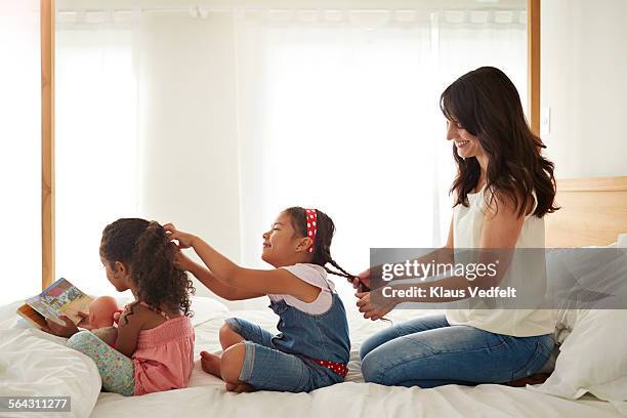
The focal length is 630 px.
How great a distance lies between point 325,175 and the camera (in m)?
3.61

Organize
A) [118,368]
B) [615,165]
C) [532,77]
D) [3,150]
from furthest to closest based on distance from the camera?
1. [3,150]
2. [532,77]
3. [615,165]
4. [118,368]

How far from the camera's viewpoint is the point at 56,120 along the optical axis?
3.55 m

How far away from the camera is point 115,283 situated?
175cm

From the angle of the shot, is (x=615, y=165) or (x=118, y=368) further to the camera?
(x=615, y=165)

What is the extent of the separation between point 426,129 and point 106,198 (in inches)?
73.3

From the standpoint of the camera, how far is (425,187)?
11.9 ft

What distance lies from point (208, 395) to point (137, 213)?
2.36 meters

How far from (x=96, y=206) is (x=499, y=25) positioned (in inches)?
98.8

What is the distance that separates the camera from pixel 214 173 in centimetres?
370

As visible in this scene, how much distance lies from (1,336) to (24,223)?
6.58 ft

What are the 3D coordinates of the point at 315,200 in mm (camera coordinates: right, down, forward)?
(9, -50, 3615)

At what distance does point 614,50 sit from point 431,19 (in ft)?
5.13

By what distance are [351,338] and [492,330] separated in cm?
61

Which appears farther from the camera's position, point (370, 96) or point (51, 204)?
point (370, 96)

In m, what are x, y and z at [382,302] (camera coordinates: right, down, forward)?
(0.18, 0.25, 1.67)

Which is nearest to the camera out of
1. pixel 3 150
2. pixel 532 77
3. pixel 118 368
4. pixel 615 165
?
pixel 118 368

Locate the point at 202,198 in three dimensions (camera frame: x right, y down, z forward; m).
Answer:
(-0.65, -0.06, 3.70)

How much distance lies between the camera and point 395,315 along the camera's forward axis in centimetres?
234

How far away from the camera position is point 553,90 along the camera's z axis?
268 cm

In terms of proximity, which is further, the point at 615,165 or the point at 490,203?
the point at 615,165

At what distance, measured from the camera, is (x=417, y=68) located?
363cm

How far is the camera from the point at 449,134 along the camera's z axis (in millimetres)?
1728
